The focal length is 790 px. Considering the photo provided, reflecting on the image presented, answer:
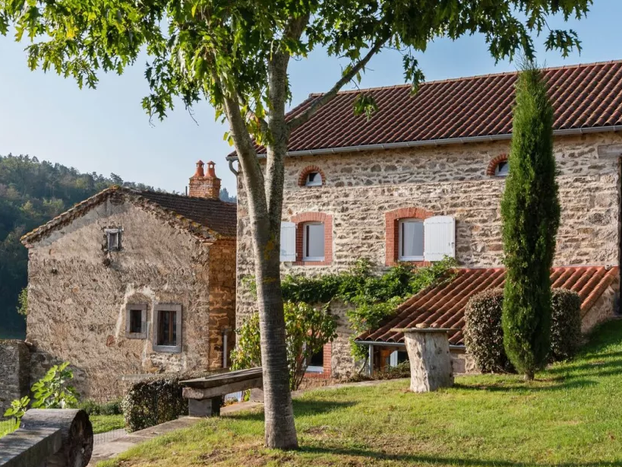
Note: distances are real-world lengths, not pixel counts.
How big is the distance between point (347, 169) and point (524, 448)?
11.0m

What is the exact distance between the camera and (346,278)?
17.1 m

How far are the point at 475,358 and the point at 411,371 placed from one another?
1.36 meters

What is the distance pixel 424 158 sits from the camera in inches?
666

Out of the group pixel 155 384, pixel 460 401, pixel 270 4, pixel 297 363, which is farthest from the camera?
pixel 297 363

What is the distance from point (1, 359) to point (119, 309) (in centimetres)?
364

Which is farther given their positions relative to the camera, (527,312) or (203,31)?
(527,312)

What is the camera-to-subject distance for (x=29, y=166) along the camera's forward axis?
73.5 meters

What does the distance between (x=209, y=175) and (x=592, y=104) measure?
11873 mm

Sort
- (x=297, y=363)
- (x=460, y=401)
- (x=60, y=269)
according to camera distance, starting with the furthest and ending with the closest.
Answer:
(x=60, y=269), (x=297, y=363), (x=460, y=401)

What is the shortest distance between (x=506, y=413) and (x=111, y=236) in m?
14.1

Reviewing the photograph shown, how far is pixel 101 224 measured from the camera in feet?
68.7

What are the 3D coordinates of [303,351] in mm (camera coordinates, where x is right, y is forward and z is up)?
(-152, 16174, -2443)

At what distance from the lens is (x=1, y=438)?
6991 millimetres

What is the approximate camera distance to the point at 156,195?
68.7ft

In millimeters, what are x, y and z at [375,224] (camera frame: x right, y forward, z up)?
(1425, 17326, 181)

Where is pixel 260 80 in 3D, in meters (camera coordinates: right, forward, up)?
(-0.48, 7.68, 1.46)

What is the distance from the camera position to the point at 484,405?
9.54 metres

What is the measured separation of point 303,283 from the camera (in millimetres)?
17431

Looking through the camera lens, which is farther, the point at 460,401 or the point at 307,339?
the point at 307,339

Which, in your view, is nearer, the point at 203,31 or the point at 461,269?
the point at 203,31

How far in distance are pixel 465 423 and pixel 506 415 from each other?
514mm

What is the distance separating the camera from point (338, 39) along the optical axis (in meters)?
8.55
